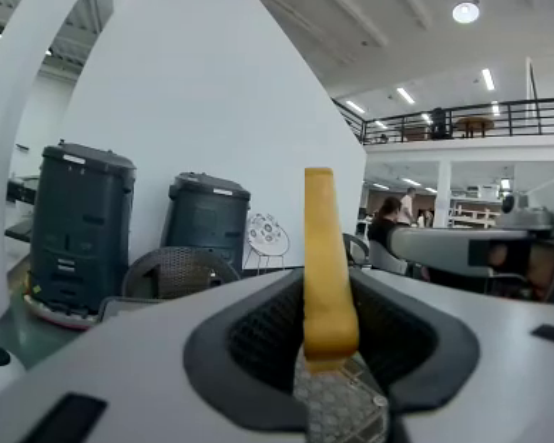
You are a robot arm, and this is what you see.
The z-distance from the camera to the spot at pixel x=398, y=83 is 4.85m.
From where the picture was taken, the spot at pixel x=224, y=24 is about 1.79m away.
Comparing how far the spot at pixel x=402, y=79 and the spot at pixel x=455, y=158 are from the camera, the farther is the spot at pixel x=402, y=79.
